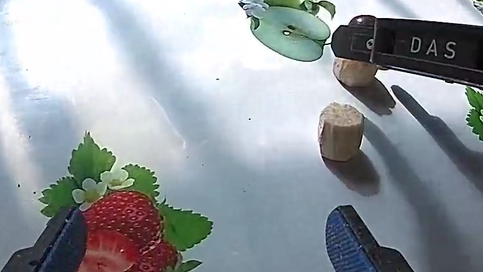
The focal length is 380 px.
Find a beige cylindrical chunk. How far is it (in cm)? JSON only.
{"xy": [341, 123], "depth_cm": 18.2}
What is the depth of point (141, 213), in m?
0.17
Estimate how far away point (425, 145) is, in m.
0.21
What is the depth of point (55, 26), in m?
0.24
